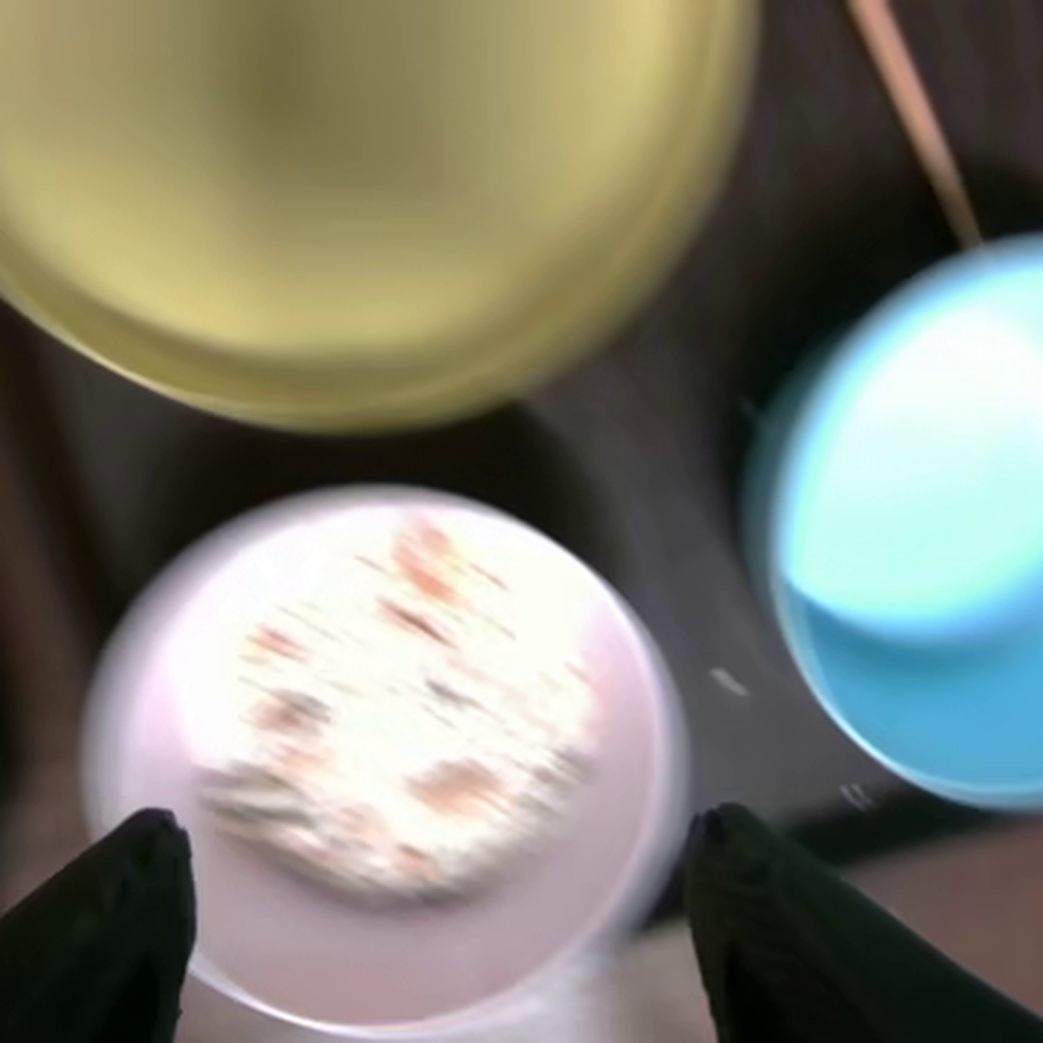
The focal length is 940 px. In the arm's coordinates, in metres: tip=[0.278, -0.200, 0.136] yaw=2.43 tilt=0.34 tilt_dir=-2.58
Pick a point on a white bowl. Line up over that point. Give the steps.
White bowl: pixel (398, 696)
Going straight down, the gripper lands at: (369, 595)
Error right in the image ≈ 0.007 m
Error up in the image ≈ -0.025 m
Image right, in the arm's axes = (cos(yaw), sin(yaw)) = (cos(2.43), sin(2.43)) = (-0.757, 0.653)
Image up, in the arm's axes = (-sin(yaw), cos(yaw)) = (-0.653, -0.757)
Move = error right × image right + error up × image up = 0.007 × (-0.757, 0.653) + (-0.025) × (-0.653, -0.757) = (0.011, 0.023) m
Goal = tip + move = (0.278, -0.200) + (0.011, 0.023) = (0.289, -0.177) m
Distance to move = √(0.011² + 0.023²) = 0.025 m
Lined up before the move (within 0.02 m)? 0.025 ≥ 0.02, so no
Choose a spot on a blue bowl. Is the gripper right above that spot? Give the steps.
Blue bowl: pixel (1029, 522)
Going straight down, the gripper lands at: (369, 595)
Error right in the image ≈ 0.171 m
Error up in the image ≈ 0.016 m
Image right, in the arm's axes = (cos(yaw), sin(yaw)) = (cos(2.43), sin(2.43)) = (-0.757, 0.653)
Image up, in the arm's axes = (-sin(yaw), cos(yaw)) = (-0.653, -0.757)
Move = error right × image right + error up × image up = 0.171 × (-0.757, 0.653) + 0.016 × (-0.653, -0.757) = (-0.140, 0.100) m
Goal = tip + move = (0.278, -0.200) + (-0.140, 0.100) = (0.138, -0.100) m
Distance to move = √((-0.140)² + 0.100²) = 0.172 m
Lined up (within 0.02 m)? 0.172 ≥ 0.02, so no
